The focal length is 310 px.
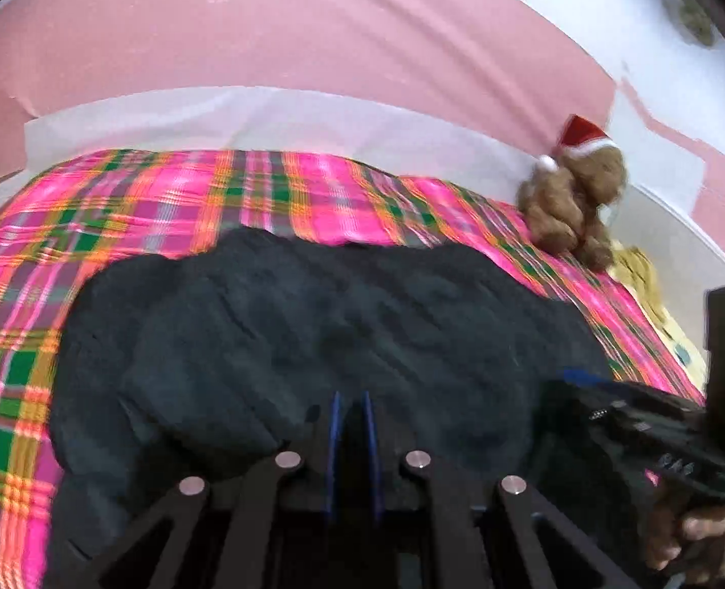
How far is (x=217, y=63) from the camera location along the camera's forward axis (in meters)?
0.47

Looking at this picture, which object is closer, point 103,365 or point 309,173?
point 103,365

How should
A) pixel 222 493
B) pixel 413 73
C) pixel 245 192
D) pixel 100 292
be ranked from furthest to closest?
pixel 413 73
pixel 245 192
pixel 100 292
pixel 222 493

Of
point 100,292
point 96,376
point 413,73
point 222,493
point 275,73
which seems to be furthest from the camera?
point 413,73

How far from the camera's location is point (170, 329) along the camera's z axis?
137 mm

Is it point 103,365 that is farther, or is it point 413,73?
point 413,73

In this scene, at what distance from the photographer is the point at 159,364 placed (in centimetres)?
12.3

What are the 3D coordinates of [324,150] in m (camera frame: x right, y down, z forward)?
(-0.085, -0.338, 0.671)

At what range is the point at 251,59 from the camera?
488 millimetres

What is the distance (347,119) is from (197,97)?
0.34 meters

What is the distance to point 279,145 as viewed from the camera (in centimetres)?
63.3

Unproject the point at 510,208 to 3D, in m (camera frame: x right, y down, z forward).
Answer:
(0.446, -0.264, 0.845)

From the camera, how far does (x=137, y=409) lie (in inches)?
4.20

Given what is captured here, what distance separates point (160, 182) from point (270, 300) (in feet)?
1.35

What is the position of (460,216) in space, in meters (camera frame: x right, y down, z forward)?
(0.216, -0.175, 0.654)

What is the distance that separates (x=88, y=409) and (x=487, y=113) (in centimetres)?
92.5

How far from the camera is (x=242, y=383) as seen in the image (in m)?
0.13

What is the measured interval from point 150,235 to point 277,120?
42.1 centimetres

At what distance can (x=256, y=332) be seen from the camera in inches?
5.99

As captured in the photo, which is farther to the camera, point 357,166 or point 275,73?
point 357,166

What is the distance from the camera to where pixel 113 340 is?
12.9 centimetres

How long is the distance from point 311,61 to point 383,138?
0.26 m

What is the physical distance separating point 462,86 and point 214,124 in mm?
590
